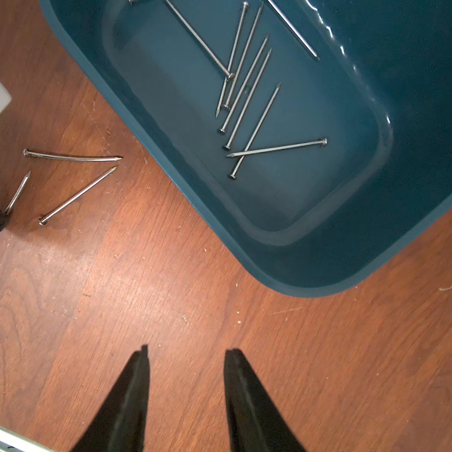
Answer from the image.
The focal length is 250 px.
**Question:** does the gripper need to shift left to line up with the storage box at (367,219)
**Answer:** no

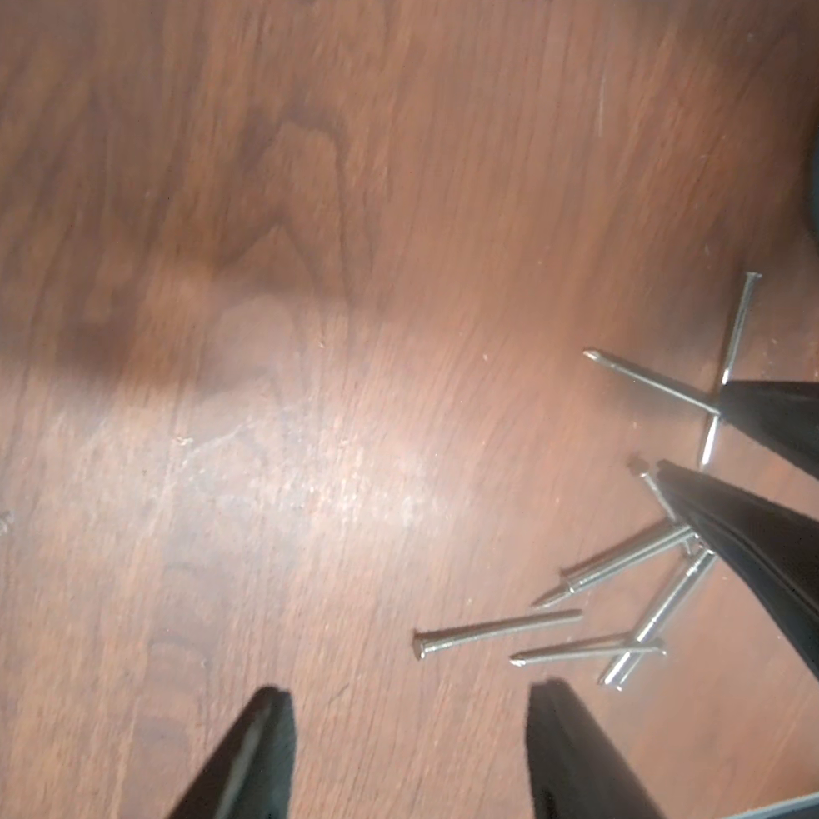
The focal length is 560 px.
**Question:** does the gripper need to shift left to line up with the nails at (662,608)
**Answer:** no

